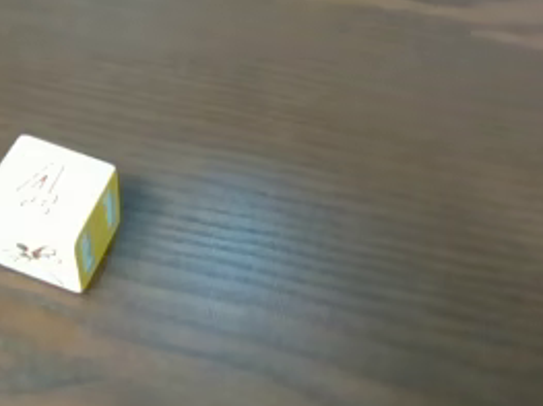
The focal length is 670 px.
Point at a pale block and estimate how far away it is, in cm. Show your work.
Position in the image: (48, 200)
Edges: (23, 273), (70, 152)
Size in pixels = √((70 - 23)² + (273 - 152)²) = 130 px
Real size ≈ 3.9 cm
Distance from the camera = focal length · real size / size in pixels = 670 · 3.9 / 130 = 20.1 cm
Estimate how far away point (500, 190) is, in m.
0.236
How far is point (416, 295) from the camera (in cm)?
21.3
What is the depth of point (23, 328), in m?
0.198
